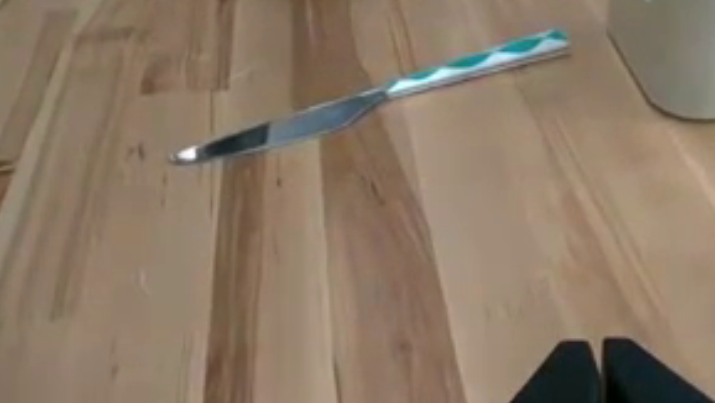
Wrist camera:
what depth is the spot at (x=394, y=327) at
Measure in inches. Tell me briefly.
The range from the camera to the spot at (x=394, y=327) is 12.1 in.

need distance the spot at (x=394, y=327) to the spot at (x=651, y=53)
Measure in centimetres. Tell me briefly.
The straight-line distance between the spot at (x=394, y=327) and the spot at (x=651, y=53) is 21.4 cm.

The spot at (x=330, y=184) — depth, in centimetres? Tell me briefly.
The spot at (x=330, y=184) has a depth from the camera of 37.7 cm.

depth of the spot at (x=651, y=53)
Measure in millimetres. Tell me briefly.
The spot at (x=651, y=53) appears at a camera distance of 408 mm.

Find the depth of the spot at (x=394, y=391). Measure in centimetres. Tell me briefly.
The spot at (x=394, y=391) lies at roughly 28.4 cm from the camera.

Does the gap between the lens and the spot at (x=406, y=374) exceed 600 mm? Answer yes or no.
no

